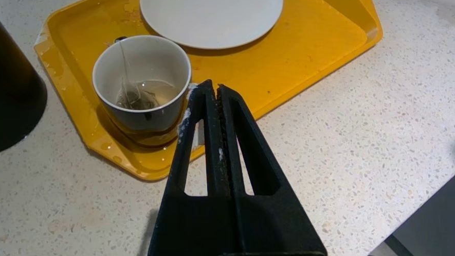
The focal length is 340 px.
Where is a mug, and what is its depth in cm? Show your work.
Location: (157, 58)
Endpoints: (126, 135), (151, 35)
Size in pixels = √((151 - 126)² + (135 - 35)²) = 103 px
True size ≈ 9.9 cm
Depth = focal length × true size / size in pixels = 340 × 9.9 / 103 = 32.7 cm
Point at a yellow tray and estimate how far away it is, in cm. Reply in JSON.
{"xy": [326, 29], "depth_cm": 46.4}
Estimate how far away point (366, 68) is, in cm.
42.8
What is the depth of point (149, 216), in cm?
32.8
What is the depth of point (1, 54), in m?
0.32
